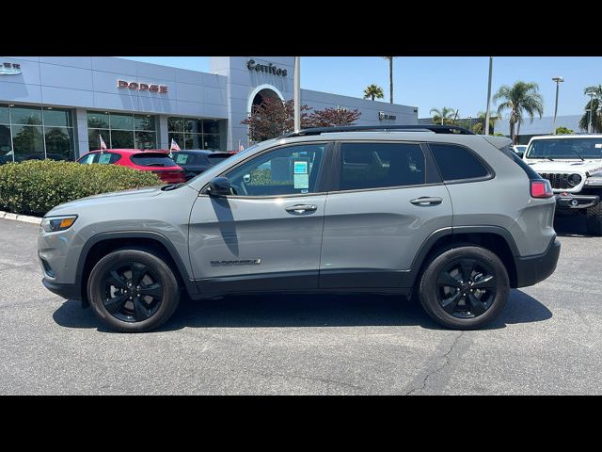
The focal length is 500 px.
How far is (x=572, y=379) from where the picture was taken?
3.60 metres

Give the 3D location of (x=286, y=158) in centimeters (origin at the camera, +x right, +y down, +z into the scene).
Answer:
(-13, -62, 462)

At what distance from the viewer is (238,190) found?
4.53m

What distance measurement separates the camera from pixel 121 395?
3418 millimetres

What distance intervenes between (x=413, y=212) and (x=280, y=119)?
83.5 ft

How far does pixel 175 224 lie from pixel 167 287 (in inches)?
22.7

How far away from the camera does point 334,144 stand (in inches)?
181

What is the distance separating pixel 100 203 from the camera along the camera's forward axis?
4.52m

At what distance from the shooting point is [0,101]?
22.5 metres

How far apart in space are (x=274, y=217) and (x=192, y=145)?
29.6 meters

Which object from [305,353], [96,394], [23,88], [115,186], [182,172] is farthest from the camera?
[23,88]

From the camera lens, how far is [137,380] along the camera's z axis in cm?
361

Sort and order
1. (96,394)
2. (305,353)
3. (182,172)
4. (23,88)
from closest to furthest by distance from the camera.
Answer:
(96,394)
(305,353)
(182,172)
(23,88)

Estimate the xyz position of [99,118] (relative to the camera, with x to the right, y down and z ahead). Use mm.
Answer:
(-10961, -5851, 27219)

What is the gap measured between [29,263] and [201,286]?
410 cm

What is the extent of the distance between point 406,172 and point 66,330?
11.4 feet

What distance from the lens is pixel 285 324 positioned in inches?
189

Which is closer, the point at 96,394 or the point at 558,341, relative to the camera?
the point at 96,394

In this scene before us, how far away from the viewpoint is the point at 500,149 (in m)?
4.65

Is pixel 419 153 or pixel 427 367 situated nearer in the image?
pixel 427 367

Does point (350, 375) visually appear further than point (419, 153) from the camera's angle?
No

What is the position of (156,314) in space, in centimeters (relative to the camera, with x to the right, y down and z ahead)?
(-130, 79, 453)

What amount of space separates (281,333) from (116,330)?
151 cm
